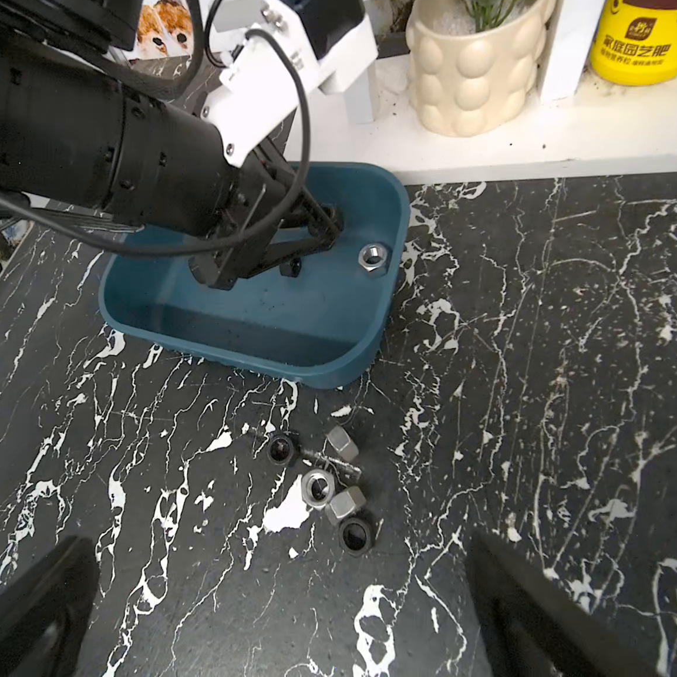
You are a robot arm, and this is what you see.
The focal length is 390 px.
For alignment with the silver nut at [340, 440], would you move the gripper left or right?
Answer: Looks like right.
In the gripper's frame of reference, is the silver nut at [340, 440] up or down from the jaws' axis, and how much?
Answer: Go 91 mm down.
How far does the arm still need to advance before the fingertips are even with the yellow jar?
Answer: Looks like 260 mm.
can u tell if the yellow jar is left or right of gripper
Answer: Confirmed: right.
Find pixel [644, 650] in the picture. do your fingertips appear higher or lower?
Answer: In the picture, the fingertips appear higher than pixel [644, 650].
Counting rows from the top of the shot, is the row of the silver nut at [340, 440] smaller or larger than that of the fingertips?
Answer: The row number is smaller for the silver nut at [340, 440].
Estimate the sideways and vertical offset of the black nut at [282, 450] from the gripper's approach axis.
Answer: It's 3 mm left and 121 mm down in the gripper's frame.
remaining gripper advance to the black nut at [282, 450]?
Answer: 166 mm more.
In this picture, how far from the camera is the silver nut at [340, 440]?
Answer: It's roughly 263 mm from the lens.
